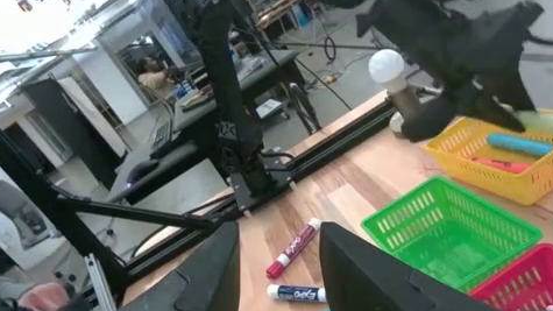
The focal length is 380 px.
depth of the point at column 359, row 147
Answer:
76.7 centimetres
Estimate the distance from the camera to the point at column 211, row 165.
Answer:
127.7 centimetres
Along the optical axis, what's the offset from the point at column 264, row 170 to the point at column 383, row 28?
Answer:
-33.8 centimetres
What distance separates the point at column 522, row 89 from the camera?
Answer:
42.8 centimetres
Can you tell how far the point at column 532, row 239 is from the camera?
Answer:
34.0 centimetres
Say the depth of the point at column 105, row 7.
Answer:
383.2 centimetres
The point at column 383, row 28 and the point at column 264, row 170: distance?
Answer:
40.4 centimetres
